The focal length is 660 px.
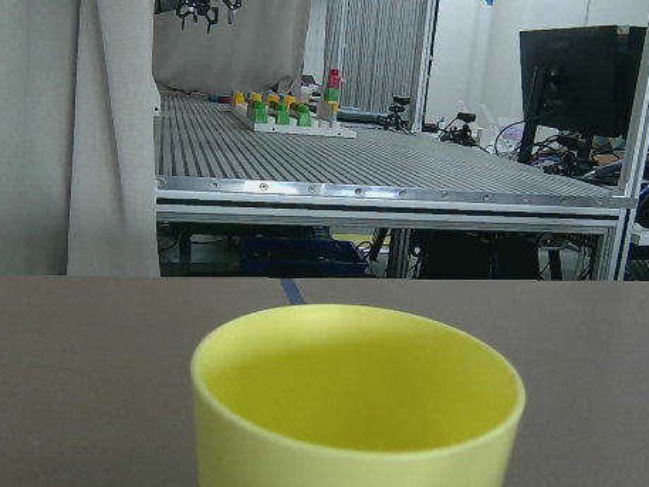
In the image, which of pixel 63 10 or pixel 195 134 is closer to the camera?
pixel 63 10

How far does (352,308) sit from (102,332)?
22.7 cm

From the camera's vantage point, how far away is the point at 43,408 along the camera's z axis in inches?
11.52

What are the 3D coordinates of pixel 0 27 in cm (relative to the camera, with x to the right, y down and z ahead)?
(-42.3, -28.3, 87.9)

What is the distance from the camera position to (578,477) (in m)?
0.268

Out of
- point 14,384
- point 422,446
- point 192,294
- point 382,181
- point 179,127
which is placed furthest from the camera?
point 179,127

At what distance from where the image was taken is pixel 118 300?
425 millimetres

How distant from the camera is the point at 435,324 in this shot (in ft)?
0.596

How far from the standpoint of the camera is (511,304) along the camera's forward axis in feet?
1.559

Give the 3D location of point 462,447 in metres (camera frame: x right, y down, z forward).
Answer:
(0.026, 0.039, 0.126)

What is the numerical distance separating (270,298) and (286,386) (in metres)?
0.261

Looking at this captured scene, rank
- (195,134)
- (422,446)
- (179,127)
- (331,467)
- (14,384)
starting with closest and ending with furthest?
(331,467)
(422,446)
(14,384)
(195,134)
(179,127)

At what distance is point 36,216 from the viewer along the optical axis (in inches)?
38.23

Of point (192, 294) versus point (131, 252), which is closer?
point (192, 294)

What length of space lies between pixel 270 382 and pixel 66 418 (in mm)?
139

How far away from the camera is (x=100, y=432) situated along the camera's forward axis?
27.7cm

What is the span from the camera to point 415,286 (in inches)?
19.75

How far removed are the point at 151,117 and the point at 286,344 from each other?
813mm

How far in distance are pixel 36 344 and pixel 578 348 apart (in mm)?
310

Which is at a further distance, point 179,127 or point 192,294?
point 179,127

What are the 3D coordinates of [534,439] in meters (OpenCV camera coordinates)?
(0.095, 0.088, 0.296)

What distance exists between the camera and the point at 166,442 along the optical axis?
274 millimetres

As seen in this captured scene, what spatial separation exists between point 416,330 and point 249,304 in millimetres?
261
